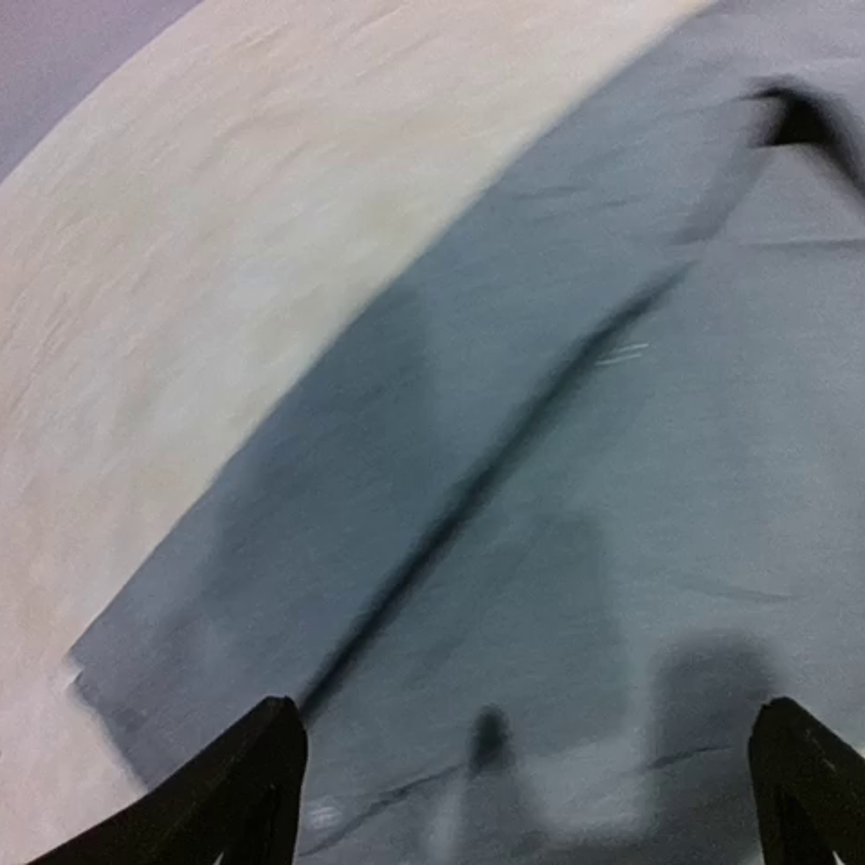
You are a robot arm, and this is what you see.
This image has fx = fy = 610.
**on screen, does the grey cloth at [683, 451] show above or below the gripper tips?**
above

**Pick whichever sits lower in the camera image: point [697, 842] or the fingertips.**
point [697, 842]

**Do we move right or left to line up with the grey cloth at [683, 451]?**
right

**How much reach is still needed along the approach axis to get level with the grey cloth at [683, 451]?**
12.3 centimeters

